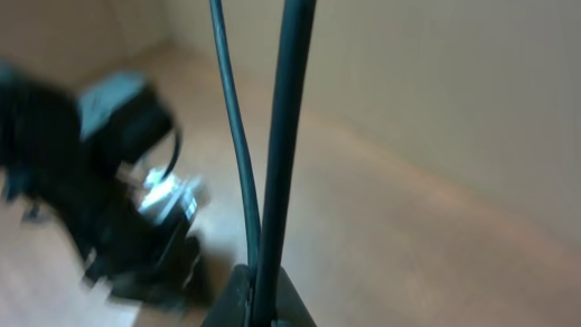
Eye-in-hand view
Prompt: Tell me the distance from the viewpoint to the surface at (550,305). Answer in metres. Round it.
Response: About 0.38 m

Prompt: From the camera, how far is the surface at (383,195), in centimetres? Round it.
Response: About 48 cm

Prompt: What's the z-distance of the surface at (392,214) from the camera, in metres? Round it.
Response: About 0.46 m

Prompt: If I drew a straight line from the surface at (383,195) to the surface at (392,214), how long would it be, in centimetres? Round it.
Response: About 3 cm

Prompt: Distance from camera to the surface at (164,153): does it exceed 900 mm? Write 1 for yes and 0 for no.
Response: 0

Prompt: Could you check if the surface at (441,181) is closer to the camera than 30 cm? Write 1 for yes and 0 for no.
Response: 0

